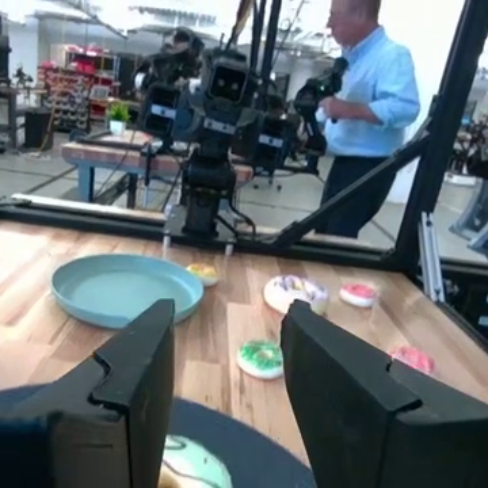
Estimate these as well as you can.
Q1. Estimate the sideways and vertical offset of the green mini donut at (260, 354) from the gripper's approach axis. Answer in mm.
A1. Right: 55 mm and down: 198 mm

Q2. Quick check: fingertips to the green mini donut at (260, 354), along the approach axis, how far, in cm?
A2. 28.6 cm

